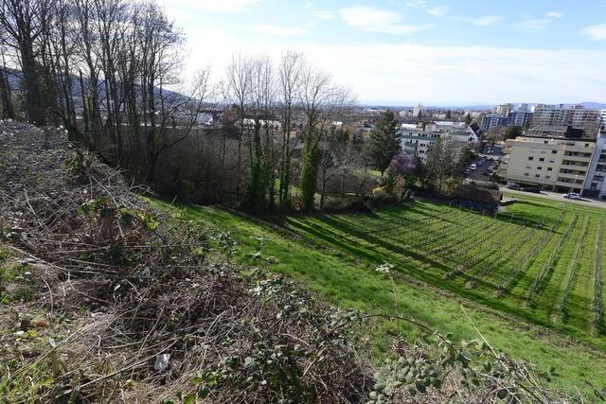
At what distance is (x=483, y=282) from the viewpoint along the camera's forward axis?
14.9 m

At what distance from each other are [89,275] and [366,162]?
34.6 m

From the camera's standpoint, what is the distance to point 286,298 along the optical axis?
2766mm

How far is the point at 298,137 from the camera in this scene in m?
24.1

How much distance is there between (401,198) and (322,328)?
28.5 metres

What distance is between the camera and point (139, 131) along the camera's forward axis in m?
16.1

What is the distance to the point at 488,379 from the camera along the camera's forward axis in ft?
6.86

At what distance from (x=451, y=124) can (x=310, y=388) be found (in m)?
72.5

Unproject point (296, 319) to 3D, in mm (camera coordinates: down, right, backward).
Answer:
(975, -51, -2721)

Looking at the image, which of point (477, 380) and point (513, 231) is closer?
point (477, 380)

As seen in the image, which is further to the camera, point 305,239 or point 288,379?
point 305,239

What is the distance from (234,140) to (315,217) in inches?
291

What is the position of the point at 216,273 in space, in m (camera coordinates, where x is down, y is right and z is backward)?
(0.72, -0.86, -3.26)

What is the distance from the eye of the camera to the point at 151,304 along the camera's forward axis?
2.90m

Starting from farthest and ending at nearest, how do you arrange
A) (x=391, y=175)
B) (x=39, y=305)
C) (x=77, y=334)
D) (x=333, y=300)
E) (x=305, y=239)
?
1. (x=391, y=175)
2. (x=305, y=239)
3. (x=333, y=300)
4. (x=39, y=305)
5. (x=77, y=334)

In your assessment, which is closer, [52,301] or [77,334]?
[77,334]

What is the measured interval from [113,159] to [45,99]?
11.1 feet

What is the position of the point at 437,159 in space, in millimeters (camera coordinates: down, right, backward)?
(-4345, 13760, -33406)

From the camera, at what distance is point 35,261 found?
331 centimetres

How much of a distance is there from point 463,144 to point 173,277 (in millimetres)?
44977

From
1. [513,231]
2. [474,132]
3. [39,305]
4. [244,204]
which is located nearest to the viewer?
[39,305]

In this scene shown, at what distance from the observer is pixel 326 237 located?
17.4m

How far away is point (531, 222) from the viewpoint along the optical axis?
88.7 feet
